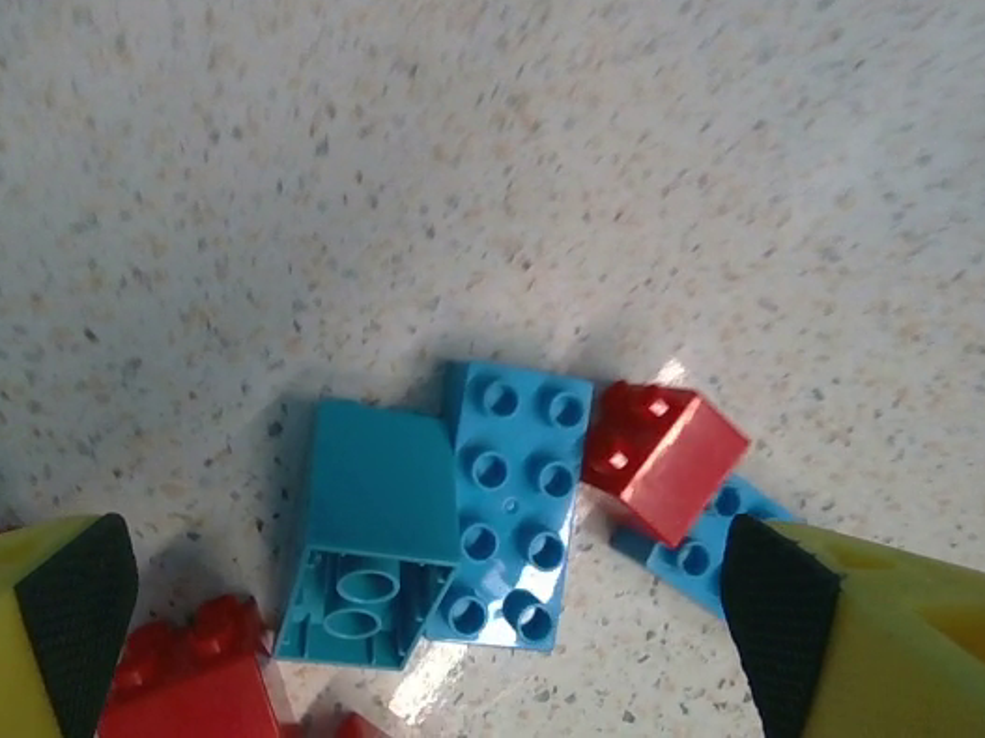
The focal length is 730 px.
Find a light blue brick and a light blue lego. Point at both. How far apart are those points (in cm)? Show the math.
Light blue brick: pixel (690, 568), depth ≈ 17.5 cm
Light blue lego: pixel (516, 421), depth ≈ 17.0 cm
Offset across the image ≈ 5.6 cm
Depth offset = 17.5 - 17.0 = 0.5 cm
Distance = √(offset across the image² + depth offset²) = √(5.6² + 0.5²) = 5.6 cm
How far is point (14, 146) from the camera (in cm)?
17.0
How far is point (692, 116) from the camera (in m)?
0.21
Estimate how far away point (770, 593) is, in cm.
8.2
